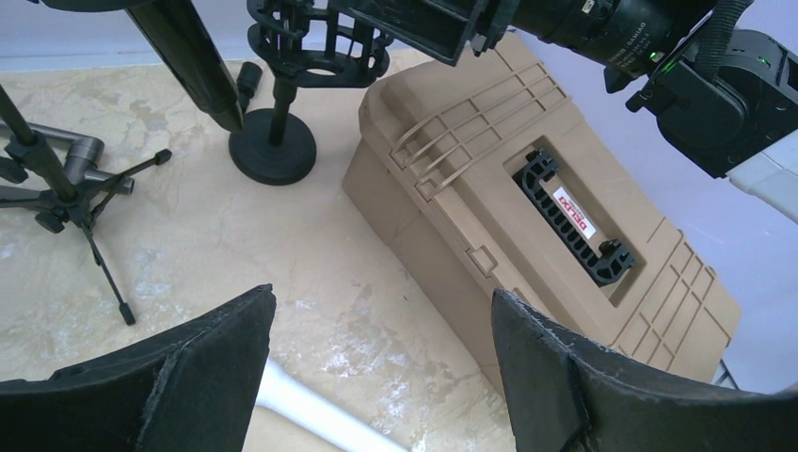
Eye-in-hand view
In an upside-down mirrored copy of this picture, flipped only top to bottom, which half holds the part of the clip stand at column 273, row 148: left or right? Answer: left
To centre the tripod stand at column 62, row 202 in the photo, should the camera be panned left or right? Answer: left
